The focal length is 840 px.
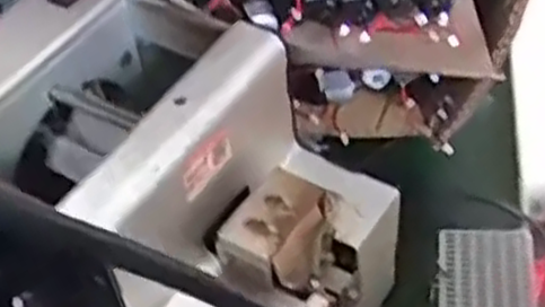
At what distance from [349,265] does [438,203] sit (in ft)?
0.416

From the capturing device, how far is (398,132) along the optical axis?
48.6 centimetres

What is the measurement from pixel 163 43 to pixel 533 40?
1151 millimetres

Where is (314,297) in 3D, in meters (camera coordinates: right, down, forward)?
(0.017, 0.060, 0.350)

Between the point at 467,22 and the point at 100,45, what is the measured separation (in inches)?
7.03

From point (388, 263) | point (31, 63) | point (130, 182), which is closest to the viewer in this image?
point (130, 182)

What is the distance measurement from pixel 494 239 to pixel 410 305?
6.4 centimetres

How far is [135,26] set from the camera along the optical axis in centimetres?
40.2

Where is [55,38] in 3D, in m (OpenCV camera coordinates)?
(-0.092, -0.048, 0.364)

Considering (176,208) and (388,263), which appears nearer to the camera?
(176,208)

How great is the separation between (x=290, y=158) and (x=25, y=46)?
0.417 feet

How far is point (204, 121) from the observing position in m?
0.329

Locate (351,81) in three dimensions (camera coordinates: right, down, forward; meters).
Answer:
(0.047, -0.042, 0.500)

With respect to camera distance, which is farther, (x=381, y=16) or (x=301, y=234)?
(x=381, y=16)

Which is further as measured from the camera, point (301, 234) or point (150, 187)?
point (301, 234)

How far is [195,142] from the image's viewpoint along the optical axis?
0.328 metres

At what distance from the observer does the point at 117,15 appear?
15.32 inches

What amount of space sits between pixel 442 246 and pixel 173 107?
0.190 meters

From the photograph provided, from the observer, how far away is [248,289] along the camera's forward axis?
0.346m

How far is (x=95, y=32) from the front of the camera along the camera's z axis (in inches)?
15.08

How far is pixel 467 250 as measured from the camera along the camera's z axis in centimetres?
45.2

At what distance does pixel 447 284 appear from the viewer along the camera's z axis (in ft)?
1.437

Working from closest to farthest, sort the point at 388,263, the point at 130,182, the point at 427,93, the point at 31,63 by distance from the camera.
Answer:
1. the point at 130,182
2. the point at 31,63
3. the point at 388,263
4. the point at 427,93
